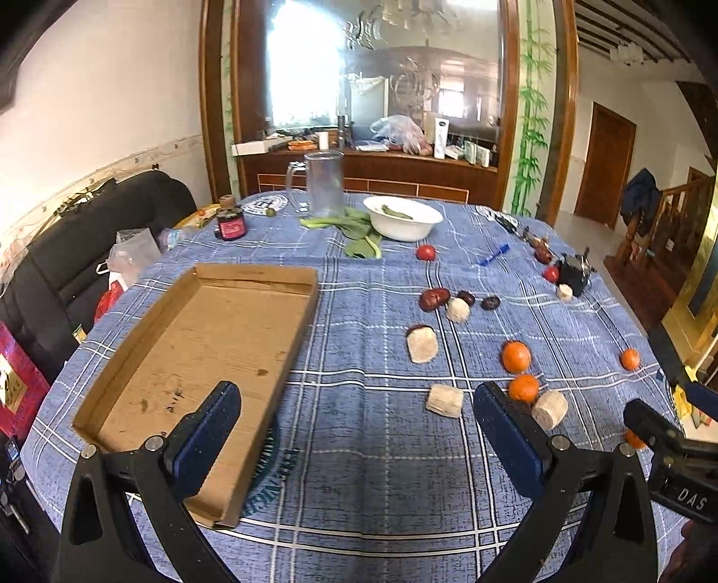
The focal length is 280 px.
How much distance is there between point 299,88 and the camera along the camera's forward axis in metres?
1.08

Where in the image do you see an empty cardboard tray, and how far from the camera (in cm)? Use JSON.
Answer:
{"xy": [211, 345], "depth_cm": 28.9}

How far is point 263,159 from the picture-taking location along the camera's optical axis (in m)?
1.13

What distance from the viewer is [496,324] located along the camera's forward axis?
32.9cm

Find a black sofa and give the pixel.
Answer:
(67, 242)

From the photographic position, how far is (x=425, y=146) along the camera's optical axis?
926 mm

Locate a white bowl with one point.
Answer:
(403,218)

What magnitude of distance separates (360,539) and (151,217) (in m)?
1.40

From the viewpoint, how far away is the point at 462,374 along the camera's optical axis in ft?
0.88

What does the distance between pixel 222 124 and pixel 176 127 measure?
1.056 ft

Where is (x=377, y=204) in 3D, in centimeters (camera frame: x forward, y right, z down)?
(53.6, 4.0, -19.9)

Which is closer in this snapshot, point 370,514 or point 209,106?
point 370,514

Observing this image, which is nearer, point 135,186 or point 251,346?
point 251,346

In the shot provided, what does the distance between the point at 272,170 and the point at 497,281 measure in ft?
3.75

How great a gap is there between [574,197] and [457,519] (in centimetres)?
499.5

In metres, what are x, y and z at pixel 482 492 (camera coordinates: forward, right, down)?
(0.167, 0.101, 0.154)

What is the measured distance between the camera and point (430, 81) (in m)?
0.86

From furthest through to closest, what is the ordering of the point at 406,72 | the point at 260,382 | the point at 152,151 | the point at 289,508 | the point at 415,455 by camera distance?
the point at 152,151, the point at 406,72, the point at 260,382, the point at 415,455, the point at 289,508

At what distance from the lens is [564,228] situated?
2.81 meters

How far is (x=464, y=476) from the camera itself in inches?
7.13
